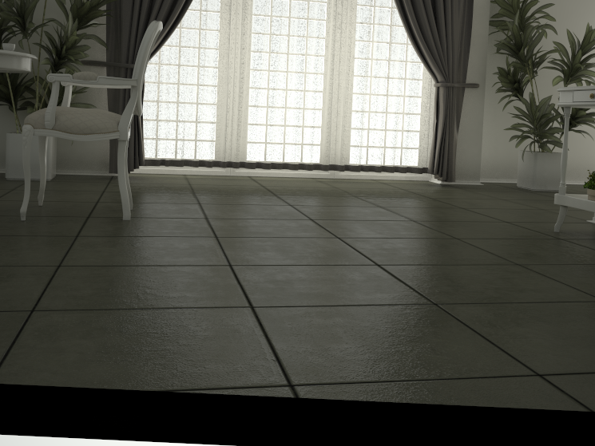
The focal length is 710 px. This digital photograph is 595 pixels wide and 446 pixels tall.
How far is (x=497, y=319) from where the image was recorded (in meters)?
2.12

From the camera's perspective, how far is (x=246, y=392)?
4.91 feet

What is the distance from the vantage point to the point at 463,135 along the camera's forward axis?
6.70 m

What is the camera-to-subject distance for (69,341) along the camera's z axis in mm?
1775

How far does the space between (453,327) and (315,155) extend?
4504 millimetres

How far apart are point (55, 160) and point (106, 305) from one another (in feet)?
12.8

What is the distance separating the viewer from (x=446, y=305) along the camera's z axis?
2246 mm

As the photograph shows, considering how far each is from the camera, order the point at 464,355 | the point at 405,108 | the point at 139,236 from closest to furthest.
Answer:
the point at 464,355 < the point at 139,236 < the point at 405,108

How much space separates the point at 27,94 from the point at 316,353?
4.91 m

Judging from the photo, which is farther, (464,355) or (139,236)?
(139,236)

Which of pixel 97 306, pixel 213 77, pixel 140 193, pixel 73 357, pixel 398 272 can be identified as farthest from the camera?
pixel 213 77

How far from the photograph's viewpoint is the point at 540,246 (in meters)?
3.41

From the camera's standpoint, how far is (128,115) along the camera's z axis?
3628 millimetres

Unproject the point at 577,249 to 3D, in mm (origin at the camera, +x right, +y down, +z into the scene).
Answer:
(1347, 127, 3385)

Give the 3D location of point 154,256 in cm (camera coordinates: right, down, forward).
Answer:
(-56, 13, 281)

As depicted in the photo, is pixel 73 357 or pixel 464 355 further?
pixel 464 355

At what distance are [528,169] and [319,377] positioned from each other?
5.39 meters

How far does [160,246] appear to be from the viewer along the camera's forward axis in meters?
3.03

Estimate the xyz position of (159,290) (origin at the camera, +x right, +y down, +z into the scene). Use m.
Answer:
(-0.44, 0.21, 2.29)

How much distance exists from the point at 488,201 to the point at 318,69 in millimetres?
1961

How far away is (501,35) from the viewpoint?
6.94 metres

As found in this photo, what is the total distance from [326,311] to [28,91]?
13.9ft

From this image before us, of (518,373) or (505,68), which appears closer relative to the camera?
(518,373)
